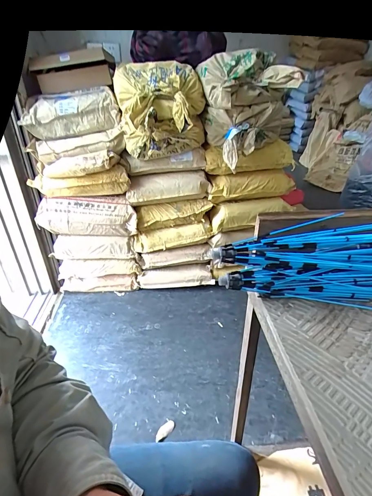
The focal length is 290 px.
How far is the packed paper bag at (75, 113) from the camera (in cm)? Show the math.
Opposite edges: (18, 122), (118, 108)
Real size ≈ 44.1 cm
Size in the image = sqrt((118 - 18)^2 + (122 - 108)^2) = 101 px
Distance = focal length * real size / size in the image = 290 * 44.1 / 101 = 126.6 cm
